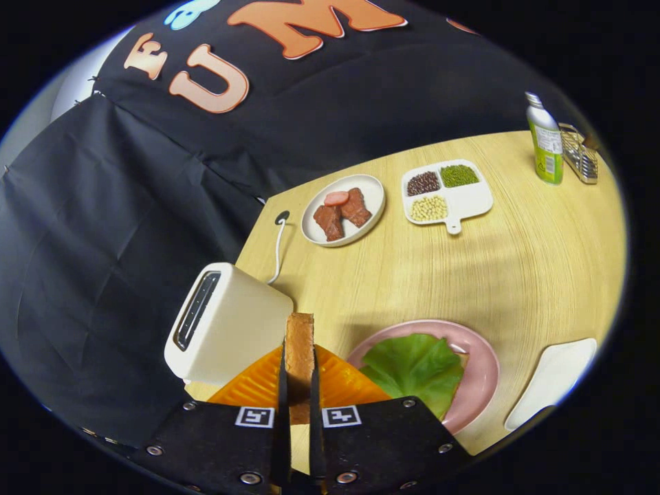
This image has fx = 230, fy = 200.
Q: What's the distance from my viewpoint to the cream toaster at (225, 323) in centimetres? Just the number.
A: 26.0
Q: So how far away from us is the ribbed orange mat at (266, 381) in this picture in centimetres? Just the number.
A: 8.7
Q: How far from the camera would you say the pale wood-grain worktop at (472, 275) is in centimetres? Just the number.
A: 25.7
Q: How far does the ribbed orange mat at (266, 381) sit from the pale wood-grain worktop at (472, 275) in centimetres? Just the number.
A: 28.1
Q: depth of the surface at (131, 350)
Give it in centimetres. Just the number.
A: 52.2
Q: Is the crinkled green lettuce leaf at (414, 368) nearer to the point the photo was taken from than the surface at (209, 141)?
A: Yes.
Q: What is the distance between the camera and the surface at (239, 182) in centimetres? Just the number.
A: 93.4
